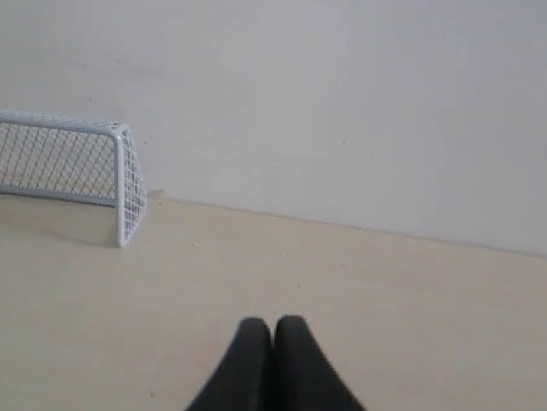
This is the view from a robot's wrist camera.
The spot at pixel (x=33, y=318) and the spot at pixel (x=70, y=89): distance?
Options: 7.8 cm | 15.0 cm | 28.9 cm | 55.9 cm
28.9 cm
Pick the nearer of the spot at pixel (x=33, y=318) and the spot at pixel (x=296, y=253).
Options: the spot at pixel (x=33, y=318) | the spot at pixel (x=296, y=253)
the spot at pixel (x=33, y=318)
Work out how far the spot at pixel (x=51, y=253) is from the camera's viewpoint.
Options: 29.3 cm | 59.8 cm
59.8 cm
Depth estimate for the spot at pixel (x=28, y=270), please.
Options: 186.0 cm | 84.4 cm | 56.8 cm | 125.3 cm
56.8 cm
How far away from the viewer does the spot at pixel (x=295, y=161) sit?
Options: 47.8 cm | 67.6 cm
67.6 cm
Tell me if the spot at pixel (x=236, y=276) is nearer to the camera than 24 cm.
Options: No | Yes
No
